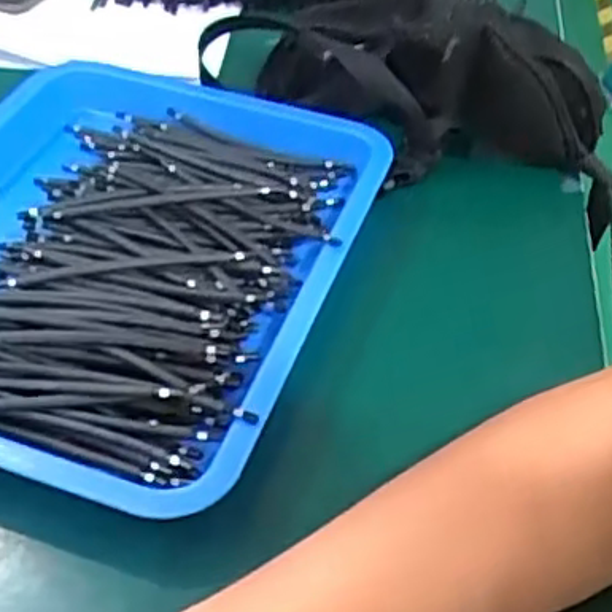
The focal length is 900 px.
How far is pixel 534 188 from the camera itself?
648mm

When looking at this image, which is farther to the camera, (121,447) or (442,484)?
(121,447)

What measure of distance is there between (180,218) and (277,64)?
0.16 meters

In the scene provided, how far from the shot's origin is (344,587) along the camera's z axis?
1.181 ft

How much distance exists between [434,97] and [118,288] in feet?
0.91

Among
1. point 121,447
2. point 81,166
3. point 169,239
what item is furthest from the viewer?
point 81,166

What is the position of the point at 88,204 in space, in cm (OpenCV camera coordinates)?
(-13.2, -6.2, 54.7)

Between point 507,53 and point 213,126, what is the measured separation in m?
0.21

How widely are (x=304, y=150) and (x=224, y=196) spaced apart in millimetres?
84

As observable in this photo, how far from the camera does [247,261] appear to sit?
1.686 ft

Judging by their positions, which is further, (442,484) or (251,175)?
(251,175)

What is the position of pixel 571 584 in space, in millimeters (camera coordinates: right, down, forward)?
(113, 118, 384)

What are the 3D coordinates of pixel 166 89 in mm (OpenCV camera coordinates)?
(-98, -152, 635)

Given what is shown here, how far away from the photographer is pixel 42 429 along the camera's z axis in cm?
43.4

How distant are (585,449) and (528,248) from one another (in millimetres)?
286

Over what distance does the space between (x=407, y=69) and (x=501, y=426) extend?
311 millimetres

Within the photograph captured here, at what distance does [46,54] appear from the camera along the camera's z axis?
0.81 metres

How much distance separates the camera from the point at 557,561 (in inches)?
14.94

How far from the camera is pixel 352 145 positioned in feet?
1.99

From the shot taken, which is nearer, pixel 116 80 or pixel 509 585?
pixel 509 585

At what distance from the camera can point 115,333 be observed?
461mm

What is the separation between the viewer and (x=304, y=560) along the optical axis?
0.37 meters

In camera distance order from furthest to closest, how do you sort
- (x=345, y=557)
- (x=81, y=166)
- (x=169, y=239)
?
(x=81, y=166), (x=169, y=239), (x=345, y=557)
